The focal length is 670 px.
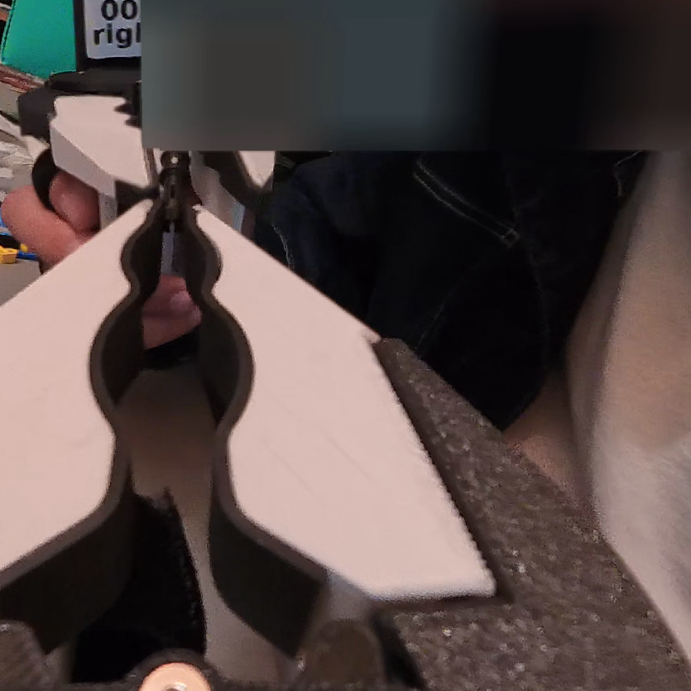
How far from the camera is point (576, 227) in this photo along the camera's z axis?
1.114 ft

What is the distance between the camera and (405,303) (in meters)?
0.41

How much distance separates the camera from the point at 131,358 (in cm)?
10.0

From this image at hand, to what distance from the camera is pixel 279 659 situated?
248mm

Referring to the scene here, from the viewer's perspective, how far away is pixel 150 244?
0.377 feet

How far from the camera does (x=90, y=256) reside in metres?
0.11

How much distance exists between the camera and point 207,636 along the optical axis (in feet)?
0.79

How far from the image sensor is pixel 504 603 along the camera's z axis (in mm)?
71
